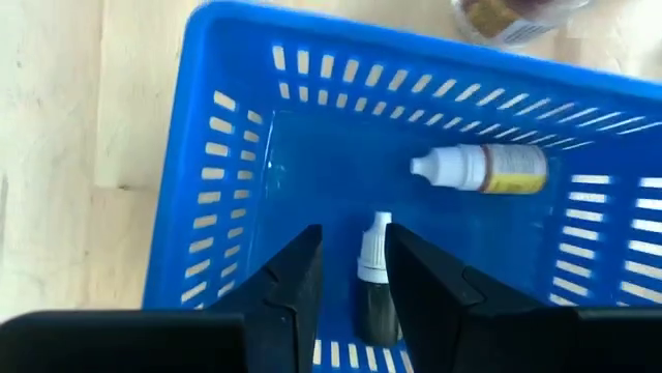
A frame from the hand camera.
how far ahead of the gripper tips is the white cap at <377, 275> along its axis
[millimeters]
8
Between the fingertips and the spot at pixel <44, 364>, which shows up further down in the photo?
the spot at pixel <44, 364>
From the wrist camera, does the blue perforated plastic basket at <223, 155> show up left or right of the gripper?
left
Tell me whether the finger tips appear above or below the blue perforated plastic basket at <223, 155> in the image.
below
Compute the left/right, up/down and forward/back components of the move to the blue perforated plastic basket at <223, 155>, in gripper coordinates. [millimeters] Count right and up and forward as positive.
-43, 28, 5
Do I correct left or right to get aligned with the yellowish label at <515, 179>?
right
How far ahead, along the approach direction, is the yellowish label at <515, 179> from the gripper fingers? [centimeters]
2.0
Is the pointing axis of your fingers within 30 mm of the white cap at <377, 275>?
yep
